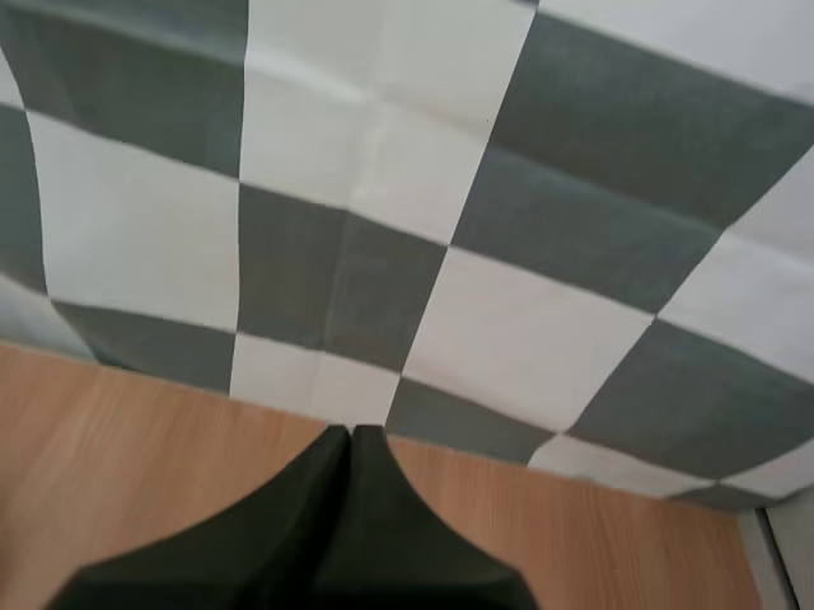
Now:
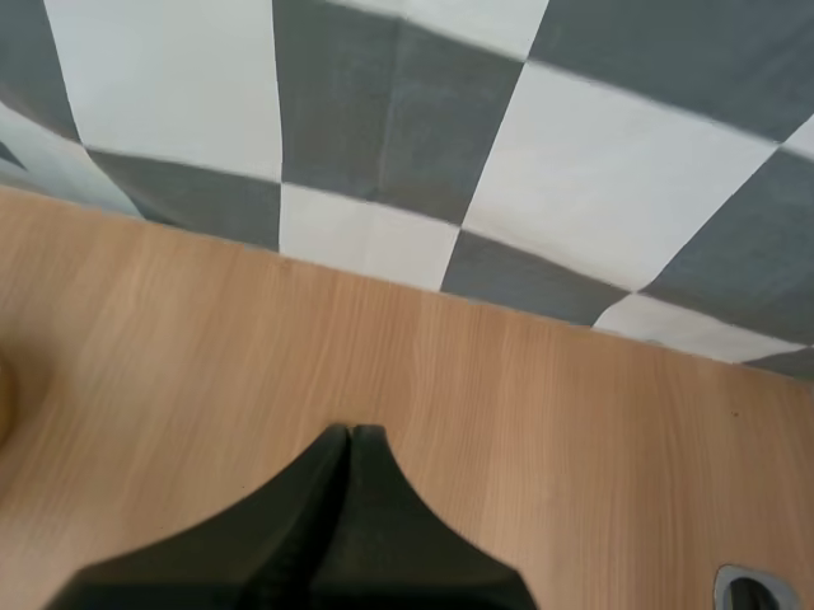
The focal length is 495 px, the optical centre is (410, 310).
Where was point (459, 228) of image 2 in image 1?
[400, 374]
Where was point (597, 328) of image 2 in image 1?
[532, 466]
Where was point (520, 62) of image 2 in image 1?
[444, 247]
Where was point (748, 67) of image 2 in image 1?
[620, 260]
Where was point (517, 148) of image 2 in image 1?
[446, 311]
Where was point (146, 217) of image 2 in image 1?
[102, 362]
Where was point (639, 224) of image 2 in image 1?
[555, 375]
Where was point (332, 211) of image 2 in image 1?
[282, 358]
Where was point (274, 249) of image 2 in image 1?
[224, 393]
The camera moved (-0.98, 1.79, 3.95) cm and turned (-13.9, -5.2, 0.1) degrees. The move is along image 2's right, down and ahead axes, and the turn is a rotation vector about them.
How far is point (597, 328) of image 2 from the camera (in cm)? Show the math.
In image 1: (532, 466)
Lens distortion: small
Corrected for the turn = (532, 466) rotated by (13.9, 5.2, -0.1) degrees = (574, 343)
Shift in x = 574 - 597 = -23 px
Pixels from centre = 574 - 410 = 164 px
Depth = (focal length * move right - pixels from centre * move ahead) / shift = (495 * (-0.98) - 164 * 3.95) / (-23) = (-485.1 - 647.8) / (-23) = -1132.9 / (-23) = 49.3 cm
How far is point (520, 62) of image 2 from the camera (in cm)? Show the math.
In image 1: (444, 247)
Lens distortion: small
Corrected for the turn = (444, 247) rotated by (13.9, 5.2, -0.1) degrees = (493, 117)
Shift in y = 117 - 62 = 55 px
Pixels from centre = 117 - 310 = -193 px
Depth = (focal length * move down - pixels from centre * move ahead) / shift = (495 * 1.79 - (-193) * 3.95) / 55 = (886.05 - (-762.35)) / 55 = 1648.4 / 55 = 30.0 cm
